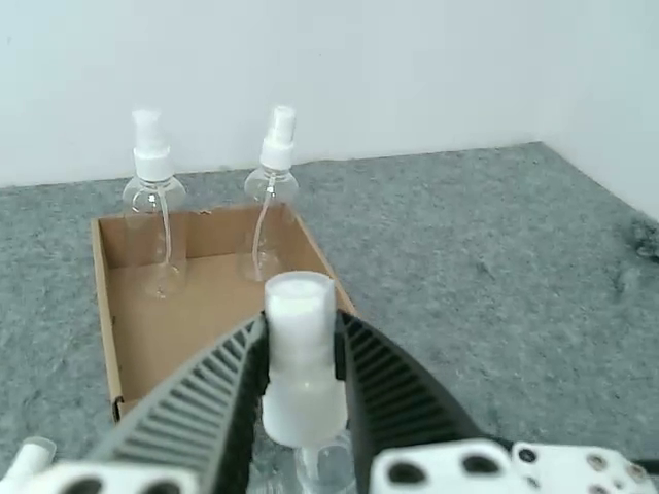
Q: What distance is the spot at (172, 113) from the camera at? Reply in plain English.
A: The estimated depth of the spot at (172, 113) from the camera is 0.551 m.
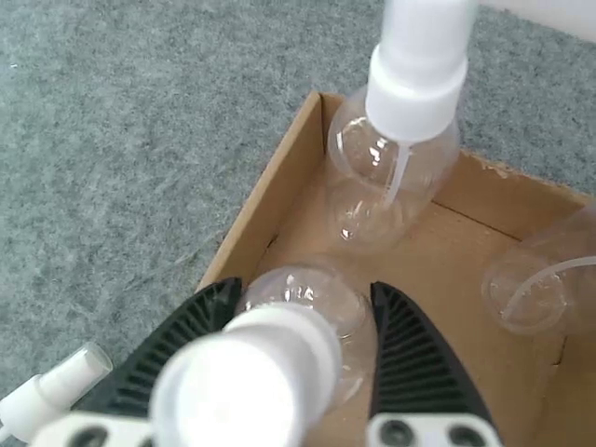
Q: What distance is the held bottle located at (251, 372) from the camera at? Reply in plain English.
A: The estimated depth of the held bottle located at (251, 372) from the camera is 0.072 m.
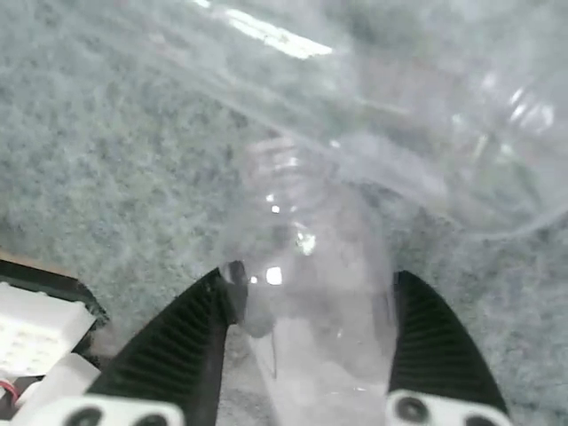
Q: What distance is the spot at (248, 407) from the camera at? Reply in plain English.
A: The estimated depth of the spot at (248, 407) from the camera is 0.190 m.
